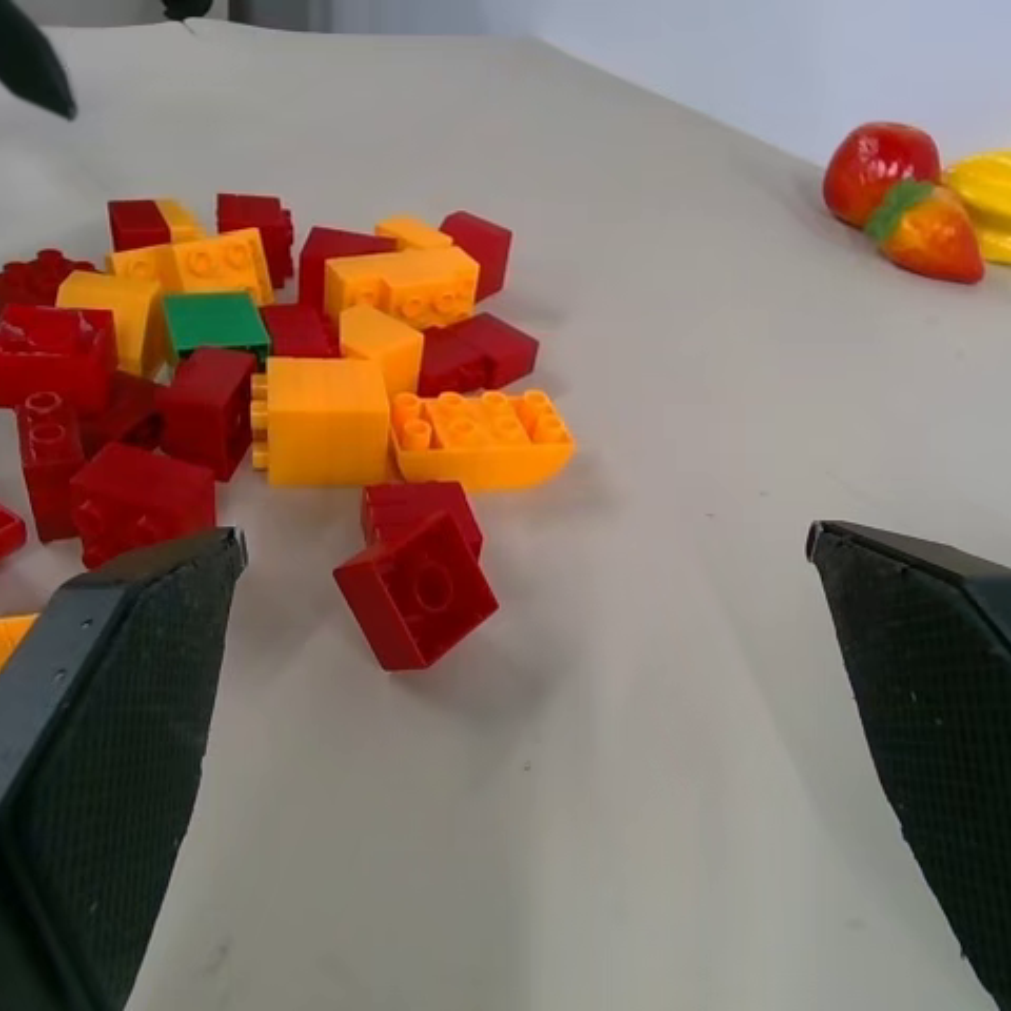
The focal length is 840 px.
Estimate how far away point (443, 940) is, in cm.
16.7
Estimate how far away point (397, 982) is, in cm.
15.9
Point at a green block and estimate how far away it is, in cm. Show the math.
Position in the image: (213, 319)
Opposite edges: (165, 328), (266, 328)
Size in pixels = 266 − 165 = 101 px
Actual size ≈ 3.3 cm
Distance from the camera = focal length × actual size / size in pixels = 840 × 3.3 / 101 = 27.4 cm
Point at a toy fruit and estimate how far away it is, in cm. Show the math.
Position in the image: (950, 199)
Opposite edges: (887, 193), (976, 282)
Size in pixels = √((976 − 887)² + (282 − 193)²) = 126 px
Actual size ≈ 7.9 cm
Distance from the camera = focal length × actual size / size in pixels = 840 × 7.9 / 126 = 52.7 cm
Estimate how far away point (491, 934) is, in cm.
17.0
